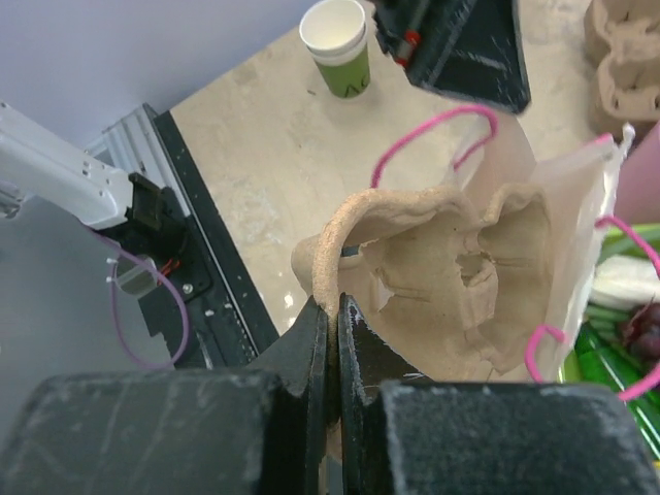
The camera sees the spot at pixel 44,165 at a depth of 15 inches.
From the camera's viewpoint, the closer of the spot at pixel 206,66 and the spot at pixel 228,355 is the spot at pixel 228,355.
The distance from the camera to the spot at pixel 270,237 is 23 inches.
